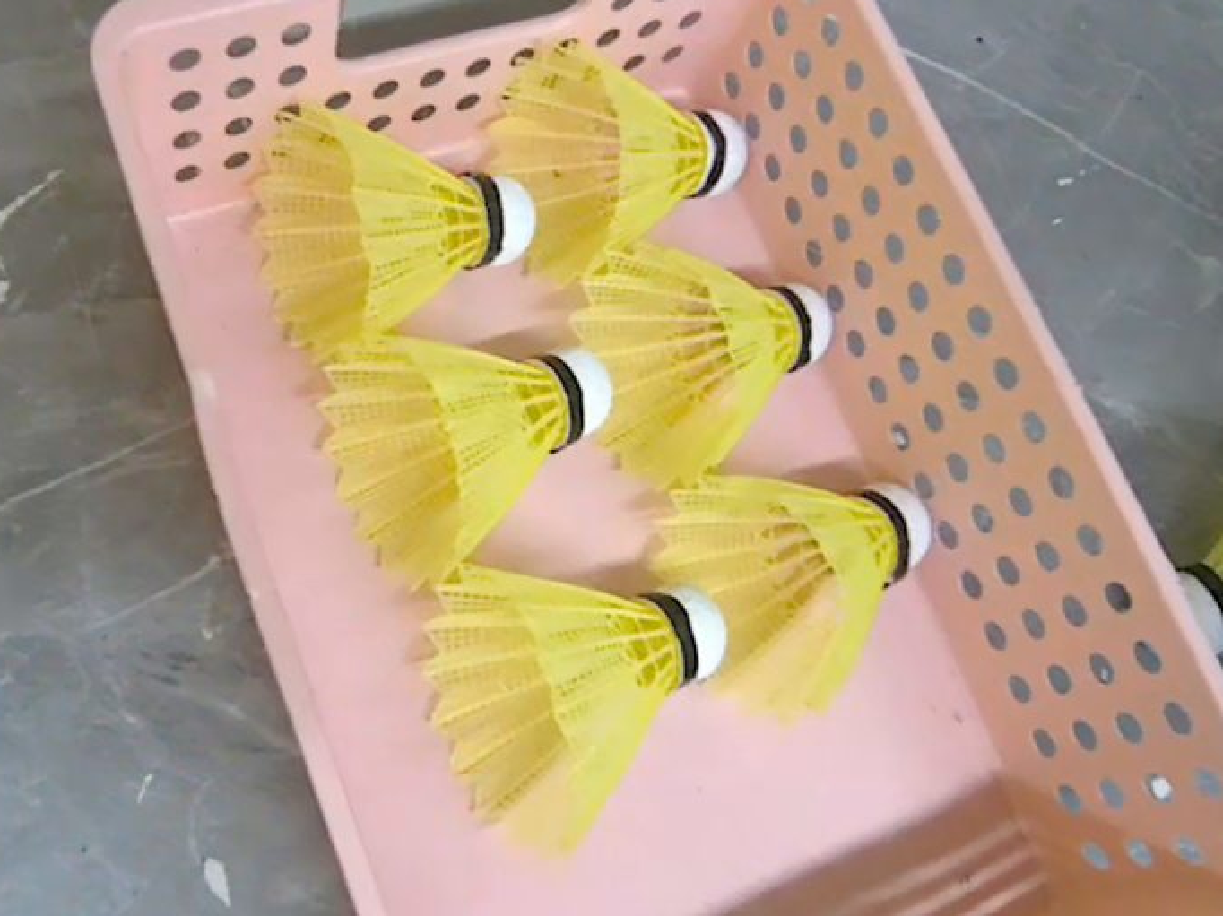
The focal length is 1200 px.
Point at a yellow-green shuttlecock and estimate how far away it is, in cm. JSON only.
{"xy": [452, 425], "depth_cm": 29.5}
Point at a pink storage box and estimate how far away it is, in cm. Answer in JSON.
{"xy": [1014, 852], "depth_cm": 34.9}
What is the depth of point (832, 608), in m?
0.314
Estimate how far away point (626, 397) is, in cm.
35.1
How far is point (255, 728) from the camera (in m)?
0.316
